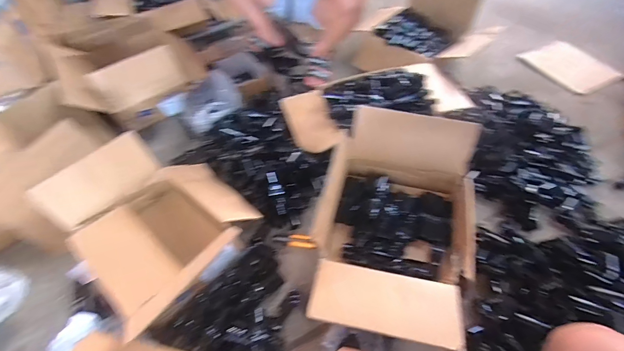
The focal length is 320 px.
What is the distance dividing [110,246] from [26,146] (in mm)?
394

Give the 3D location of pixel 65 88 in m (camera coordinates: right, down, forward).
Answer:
(-0.799, -0.282, 1.048)

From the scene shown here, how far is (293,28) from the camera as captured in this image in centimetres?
145.2

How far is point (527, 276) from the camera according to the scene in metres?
0.721

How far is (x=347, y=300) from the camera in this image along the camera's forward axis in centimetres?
65.2

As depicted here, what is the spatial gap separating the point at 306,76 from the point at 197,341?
3.266 ft

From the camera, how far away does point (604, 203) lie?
93.0cm

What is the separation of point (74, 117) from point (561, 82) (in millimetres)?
1797

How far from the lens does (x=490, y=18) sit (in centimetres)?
147.7

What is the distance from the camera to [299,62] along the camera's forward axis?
1.388 metres

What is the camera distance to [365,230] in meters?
0.815

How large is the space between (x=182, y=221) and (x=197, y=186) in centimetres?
10.2

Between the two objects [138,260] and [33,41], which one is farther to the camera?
[33,41]

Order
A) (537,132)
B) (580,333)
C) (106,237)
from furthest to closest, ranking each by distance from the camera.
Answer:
(537,132) > (106,237) > (580,333)

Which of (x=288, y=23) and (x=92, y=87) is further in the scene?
(x=288, y=23)

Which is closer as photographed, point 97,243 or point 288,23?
point 97,243

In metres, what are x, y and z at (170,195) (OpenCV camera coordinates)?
(-0.423, 0.060, 0.962)

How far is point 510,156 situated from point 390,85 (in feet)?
1.392

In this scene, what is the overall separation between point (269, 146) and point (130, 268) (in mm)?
460

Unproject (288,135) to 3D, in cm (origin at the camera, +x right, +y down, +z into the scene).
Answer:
(-7.5, -13.0, 104.1)

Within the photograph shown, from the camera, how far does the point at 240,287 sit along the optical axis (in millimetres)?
785

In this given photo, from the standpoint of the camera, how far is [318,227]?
0.722 meters

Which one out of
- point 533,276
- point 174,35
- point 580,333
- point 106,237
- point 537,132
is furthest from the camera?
point 174,35
